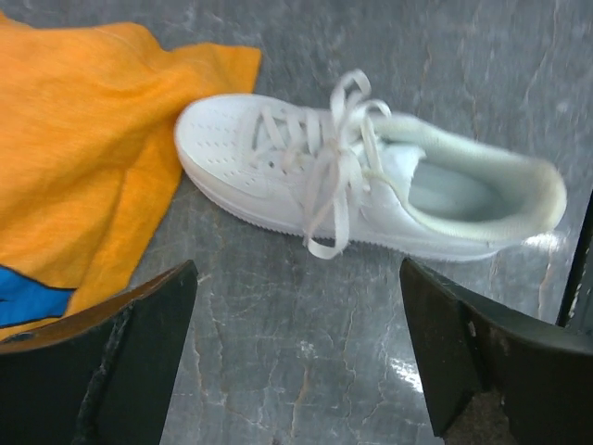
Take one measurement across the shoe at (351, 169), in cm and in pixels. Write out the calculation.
Physical size ≈ 24.7 cm
Edge pixels: (206, 99), (508, 246)
Size in the image = √((508 − 206)² + (246 − 99)²) = 336 px
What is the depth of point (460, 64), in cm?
33.0
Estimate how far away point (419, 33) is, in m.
0.34
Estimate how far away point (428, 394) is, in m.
0.12
